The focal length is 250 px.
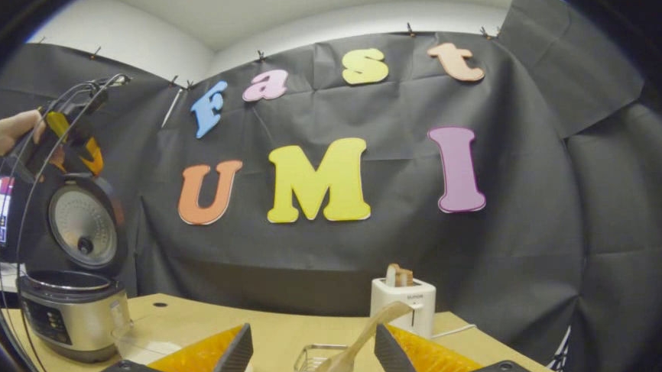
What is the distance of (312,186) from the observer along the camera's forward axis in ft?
2.794

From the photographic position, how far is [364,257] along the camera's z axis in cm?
73.7

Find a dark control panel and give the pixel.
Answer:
[52, 320]

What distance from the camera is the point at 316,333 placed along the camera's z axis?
1.857 feet

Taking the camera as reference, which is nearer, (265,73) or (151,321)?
(151,321)

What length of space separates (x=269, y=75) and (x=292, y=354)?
4.182 feet

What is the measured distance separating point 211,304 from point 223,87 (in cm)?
121.3

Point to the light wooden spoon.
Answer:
(365, 336)

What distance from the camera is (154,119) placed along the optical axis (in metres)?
1.113

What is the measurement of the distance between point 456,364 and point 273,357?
0.495 m

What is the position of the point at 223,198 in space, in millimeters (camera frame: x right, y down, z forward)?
(-424, 44, 942)

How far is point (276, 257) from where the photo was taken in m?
0.804

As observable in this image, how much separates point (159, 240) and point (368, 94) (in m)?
1.166

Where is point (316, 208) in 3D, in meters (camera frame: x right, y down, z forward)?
(-0.048, 0.080, 0.824)

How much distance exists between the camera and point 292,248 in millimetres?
801

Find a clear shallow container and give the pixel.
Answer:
(147, 340)

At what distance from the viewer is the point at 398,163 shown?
795 millimetres

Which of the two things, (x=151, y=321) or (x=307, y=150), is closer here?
(x=151, y=321)

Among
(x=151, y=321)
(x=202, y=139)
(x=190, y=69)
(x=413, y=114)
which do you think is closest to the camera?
(x=151, y=321)

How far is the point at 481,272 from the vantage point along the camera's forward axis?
2.063 ft
